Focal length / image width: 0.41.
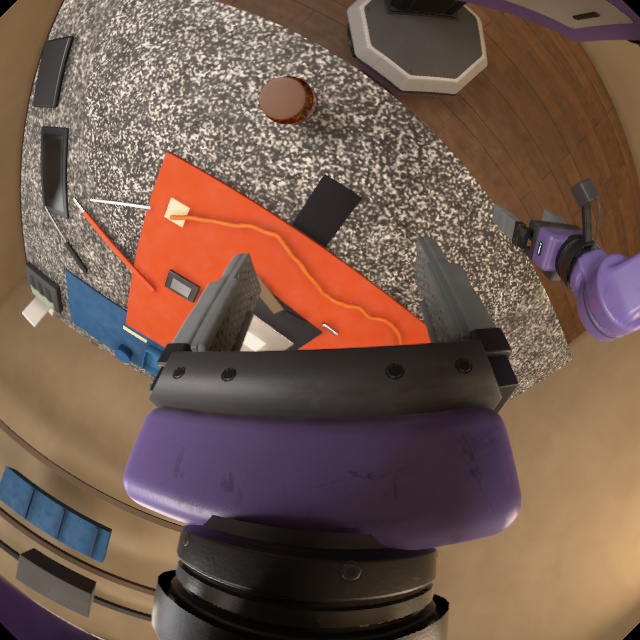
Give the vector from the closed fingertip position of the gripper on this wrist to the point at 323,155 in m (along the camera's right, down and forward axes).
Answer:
(-0.002, -0.245, 0.238)

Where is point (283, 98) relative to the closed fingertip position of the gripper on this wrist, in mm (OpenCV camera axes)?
(-54, -250, 104)

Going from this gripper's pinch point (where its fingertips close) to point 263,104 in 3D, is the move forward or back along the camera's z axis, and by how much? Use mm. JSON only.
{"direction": "forward", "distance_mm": 110}

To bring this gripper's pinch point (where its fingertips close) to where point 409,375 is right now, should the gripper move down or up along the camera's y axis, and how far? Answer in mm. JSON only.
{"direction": "down", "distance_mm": 45}

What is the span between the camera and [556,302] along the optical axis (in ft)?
4.446

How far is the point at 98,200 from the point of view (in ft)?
1.418

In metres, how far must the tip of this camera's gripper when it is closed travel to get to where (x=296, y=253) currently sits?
0.377

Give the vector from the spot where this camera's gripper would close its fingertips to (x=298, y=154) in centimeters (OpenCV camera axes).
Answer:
(-4.4, -24.9, 23.9)

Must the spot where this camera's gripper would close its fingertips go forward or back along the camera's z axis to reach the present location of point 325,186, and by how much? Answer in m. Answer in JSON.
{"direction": "forward", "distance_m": 0.273}

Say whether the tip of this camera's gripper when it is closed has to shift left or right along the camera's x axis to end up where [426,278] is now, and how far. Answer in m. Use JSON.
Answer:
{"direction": "right", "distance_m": 0.044}

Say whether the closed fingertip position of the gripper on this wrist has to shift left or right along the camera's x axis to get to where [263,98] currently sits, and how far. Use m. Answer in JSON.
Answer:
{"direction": "left", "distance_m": 0.081}

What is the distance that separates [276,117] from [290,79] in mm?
57

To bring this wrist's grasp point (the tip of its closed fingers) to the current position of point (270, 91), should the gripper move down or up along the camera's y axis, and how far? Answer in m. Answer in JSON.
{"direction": "up", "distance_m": 0.260}

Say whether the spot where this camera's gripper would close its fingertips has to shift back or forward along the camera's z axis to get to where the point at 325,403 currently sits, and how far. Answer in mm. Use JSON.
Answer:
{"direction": "back", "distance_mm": 92}

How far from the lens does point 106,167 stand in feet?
1.262

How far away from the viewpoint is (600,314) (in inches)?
5.86

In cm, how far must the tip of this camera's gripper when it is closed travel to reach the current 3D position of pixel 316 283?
39.6

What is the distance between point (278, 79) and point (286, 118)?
0.058 metres

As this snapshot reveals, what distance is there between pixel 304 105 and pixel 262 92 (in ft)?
0.192

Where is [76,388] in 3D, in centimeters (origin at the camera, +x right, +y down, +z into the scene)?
(-208.8, 58.7, 154.2)
